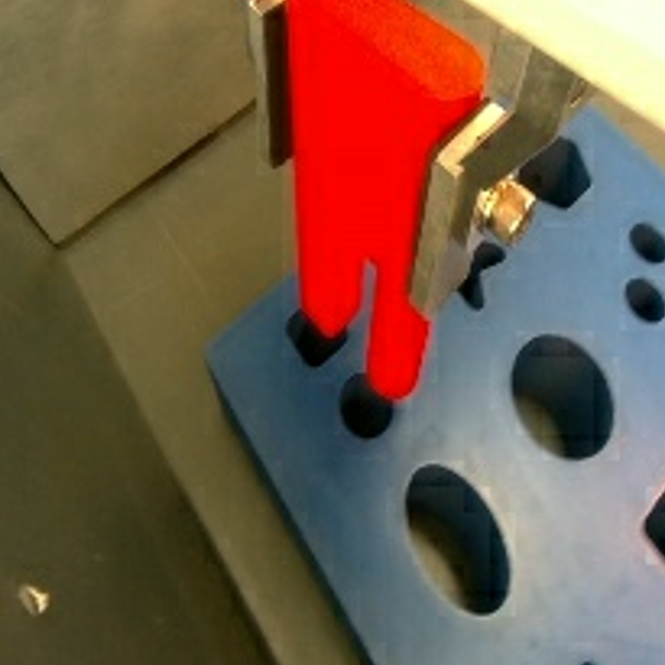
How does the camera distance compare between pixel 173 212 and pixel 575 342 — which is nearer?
pixel 575 342

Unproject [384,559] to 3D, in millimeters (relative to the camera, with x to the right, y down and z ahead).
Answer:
(19, 62, 188)

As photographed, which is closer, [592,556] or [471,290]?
[592,556]

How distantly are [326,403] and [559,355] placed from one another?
0.356 ft

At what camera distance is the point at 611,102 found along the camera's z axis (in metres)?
0.351

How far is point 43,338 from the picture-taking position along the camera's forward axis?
210 mm

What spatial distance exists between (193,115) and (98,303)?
0.107 metres

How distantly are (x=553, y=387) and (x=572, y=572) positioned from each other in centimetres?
7.8

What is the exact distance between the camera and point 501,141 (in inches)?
4.00

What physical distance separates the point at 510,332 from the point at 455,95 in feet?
0.440

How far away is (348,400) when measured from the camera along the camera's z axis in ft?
0.735

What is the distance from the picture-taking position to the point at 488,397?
21.3 centimetres

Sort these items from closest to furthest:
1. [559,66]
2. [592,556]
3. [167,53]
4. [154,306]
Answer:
[559,66] → [592,556] → [154,306] → [167,53]

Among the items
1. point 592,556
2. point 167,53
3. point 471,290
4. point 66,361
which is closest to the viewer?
point 592,556

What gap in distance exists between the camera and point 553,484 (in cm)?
19.9

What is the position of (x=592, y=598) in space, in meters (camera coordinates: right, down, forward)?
(0.093, 0.071, 0.184)

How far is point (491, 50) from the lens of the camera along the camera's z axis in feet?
1.200

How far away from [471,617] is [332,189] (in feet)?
0.402

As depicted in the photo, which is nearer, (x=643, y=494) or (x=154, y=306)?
(x=643, y=494)

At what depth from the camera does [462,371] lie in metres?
0.216

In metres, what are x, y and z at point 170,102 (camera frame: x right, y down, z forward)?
(-0.101, -0.108, 0.310)

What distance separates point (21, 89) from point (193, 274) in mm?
119

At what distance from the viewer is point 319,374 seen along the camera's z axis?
21.5cm
